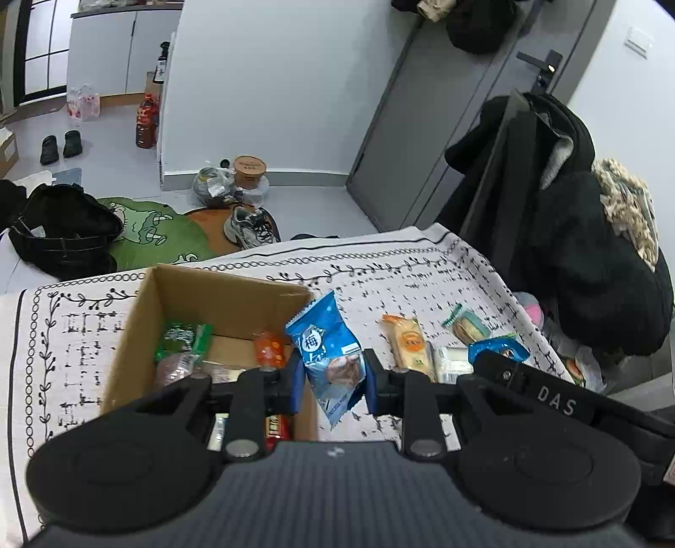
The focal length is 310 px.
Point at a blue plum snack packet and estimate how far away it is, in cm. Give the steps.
Pixel: (329, 349)
Opposite edges: (308, 306), (353, 405)
Span in pixels = √((353 - 308)² + (405 - 306)²) = 109 px
Physical span ≈ 4.9 cm
Distance = focal length × physical span / span in pixels = 310 × 4.9 / 109 = 13.9 cm
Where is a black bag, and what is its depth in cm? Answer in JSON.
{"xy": [66, 242], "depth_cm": 62.3}
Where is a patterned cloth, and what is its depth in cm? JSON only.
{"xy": [406, 286], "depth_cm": 45.4}
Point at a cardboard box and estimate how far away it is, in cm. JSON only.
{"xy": [240, 307], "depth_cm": 28.8}
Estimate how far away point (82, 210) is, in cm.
72.3
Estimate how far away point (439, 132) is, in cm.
105.9
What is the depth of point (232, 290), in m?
0.273
